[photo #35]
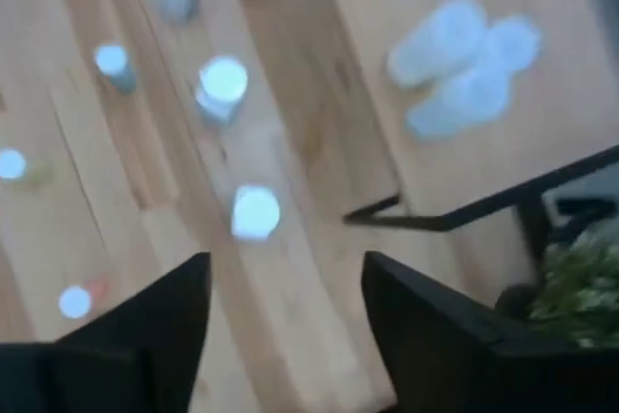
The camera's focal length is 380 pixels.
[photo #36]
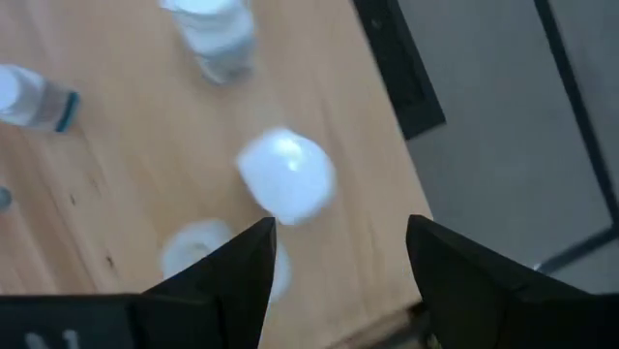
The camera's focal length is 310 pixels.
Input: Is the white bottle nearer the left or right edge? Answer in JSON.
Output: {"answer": "left"}
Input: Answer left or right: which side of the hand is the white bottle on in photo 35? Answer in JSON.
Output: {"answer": "right"}
